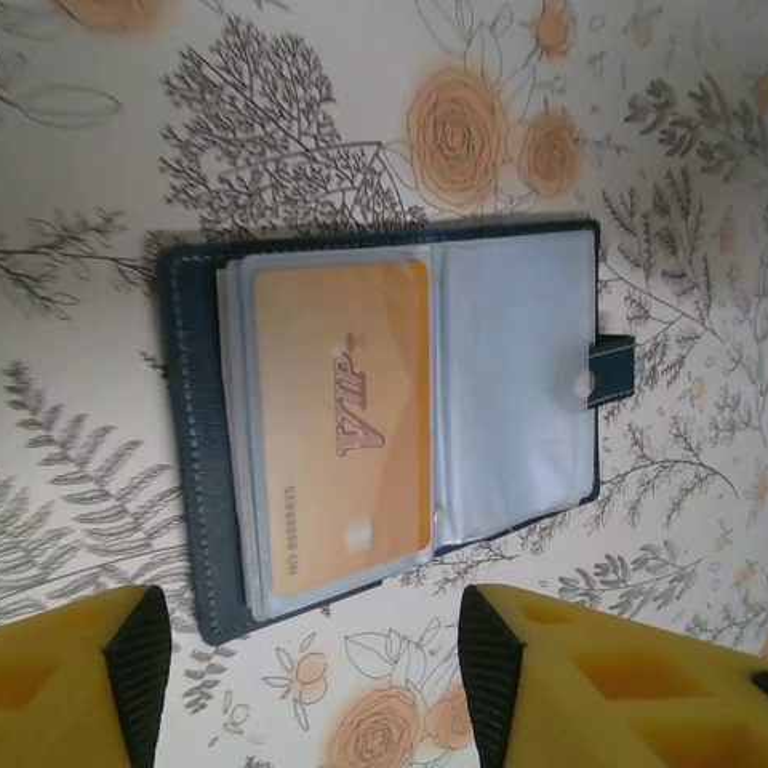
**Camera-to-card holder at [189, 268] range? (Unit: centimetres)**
14.4 cm

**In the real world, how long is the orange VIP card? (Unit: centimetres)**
8.5 cm

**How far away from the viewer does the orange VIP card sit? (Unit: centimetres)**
16.2 cm

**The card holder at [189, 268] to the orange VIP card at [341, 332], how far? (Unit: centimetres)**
4.3 cm

